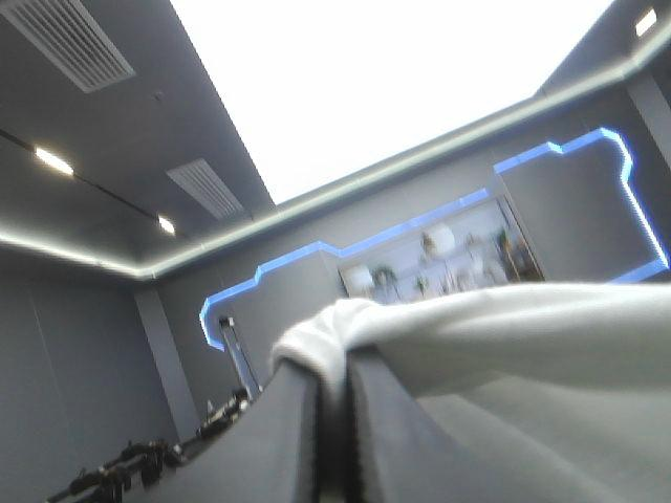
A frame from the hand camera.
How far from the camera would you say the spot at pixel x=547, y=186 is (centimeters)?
332.4 cm or so.
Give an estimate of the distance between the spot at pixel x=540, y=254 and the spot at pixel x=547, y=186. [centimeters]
I get 43.9 cm.
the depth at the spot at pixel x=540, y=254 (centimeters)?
That's 328.4 cm.
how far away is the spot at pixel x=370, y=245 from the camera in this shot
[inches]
Maybe 136.2 in.
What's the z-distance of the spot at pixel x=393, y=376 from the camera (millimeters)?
It's roughly 92 mm from the lens.
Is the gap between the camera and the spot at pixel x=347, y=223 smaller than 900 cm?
yes
